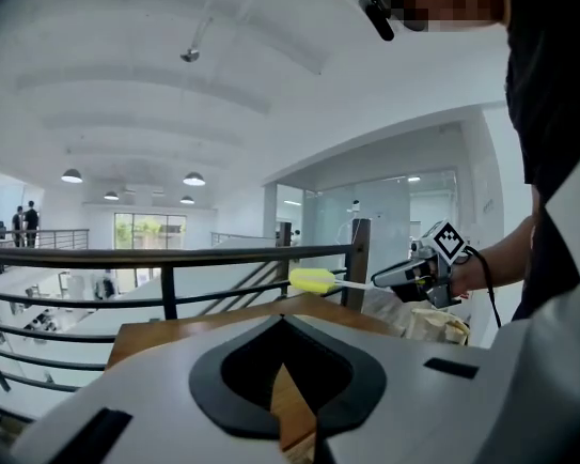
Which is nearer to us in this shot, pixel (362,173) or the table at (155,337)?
table at (155,337)
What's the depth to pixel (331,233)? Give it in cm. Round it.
457
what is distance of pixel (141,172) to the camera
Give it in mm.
4295
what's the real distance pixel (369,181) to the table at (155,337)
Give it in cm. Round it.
422
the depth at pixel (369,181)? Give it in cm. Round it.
353
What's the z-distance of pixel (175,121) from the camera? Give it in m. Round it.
2.98
